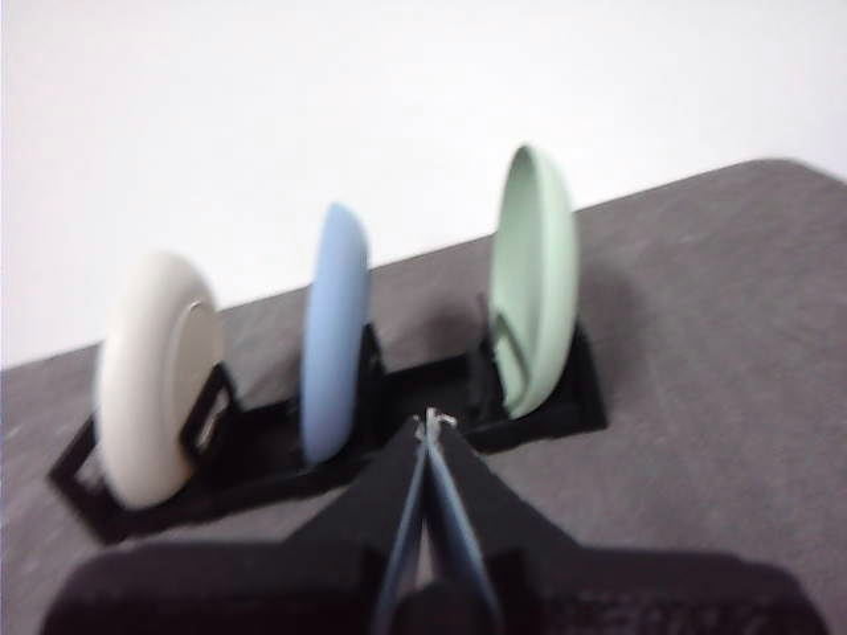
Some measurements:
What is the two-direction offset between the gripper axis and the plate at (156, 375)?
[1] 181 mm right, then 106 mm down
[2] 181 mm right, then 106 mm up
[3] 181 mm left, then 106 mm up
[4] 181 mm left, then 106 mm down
[4]
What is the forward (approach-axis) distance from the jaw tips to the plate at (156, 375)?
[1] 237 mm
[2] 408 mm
[1]
